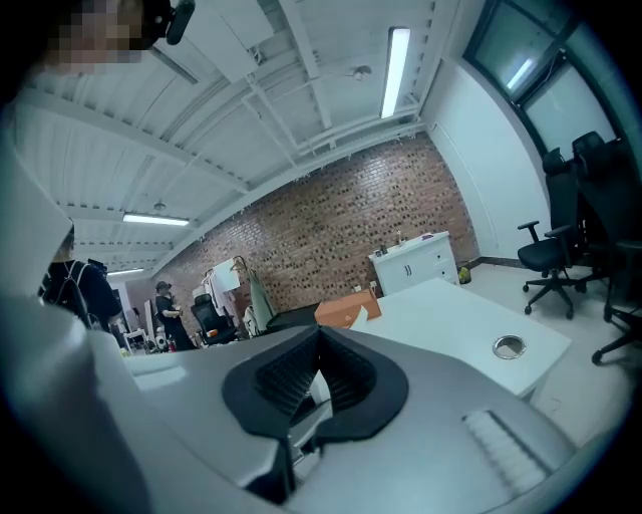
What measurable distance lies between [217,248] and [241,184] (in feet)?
4.691

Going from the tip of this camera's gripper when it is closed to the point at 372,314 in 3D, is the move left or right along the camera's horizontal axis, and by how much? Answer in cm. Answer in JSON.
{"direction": "right", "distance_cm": 19.4}

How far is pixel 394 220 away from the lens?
2103mm

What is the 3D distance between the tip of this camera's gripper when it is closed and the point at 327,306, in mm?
543

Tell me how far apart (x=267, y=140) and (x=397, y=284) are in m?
2.684

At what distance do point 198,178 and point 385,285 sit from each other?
3220 mm

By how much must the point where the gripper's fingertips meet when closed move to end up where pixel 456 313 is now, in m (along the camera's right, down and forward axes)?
(0.383, 0.118, 0.211)

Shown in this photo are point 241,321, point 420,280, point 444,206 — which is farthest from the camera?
point 241,321

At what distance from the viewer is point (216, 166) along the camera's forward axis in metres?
1.871

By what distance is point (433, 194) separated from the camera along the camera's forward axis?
1.949 metres

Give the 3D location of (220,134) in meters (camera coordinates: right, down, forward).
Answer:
(-1.256, -1.472, 1.398)

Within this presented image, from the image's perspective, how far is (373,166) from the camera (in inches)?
84.13

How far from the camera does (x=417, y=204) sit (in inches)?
79.34

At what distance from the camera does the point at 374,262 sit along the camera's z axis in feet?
6.348

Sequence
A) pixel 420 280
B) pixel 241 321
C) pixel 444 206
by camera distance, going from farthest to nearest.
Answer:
pixel 241 321
pixel 444 206
pixel 420 280

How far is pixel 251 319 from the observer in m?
2.079

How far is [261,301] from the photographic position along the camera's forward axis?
2.156m

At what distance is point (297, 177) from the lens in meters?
2.386

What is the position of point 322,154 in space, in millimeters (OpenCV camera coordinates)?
(30, -1606, 2240)

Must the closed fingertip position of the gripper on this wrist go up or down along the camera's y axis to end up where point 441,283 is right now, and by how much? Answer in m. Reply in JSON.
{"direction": "down", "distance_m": 0.080}

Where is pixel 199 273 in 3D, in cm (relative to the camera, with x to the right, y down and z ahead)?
(-285.7, 51.4, 298.6)

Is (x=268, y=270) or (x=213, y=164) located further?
(x=268, y=270)

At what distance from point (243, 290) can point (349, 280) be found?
1.998 meters

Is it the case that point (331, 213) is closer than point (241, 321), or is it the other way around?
point (331, 213)

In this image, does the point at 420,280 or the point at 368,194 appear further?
the point at 368,194

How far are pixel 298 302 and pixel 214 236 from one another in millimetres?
2279

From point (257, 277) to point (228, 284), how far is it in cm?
56.7
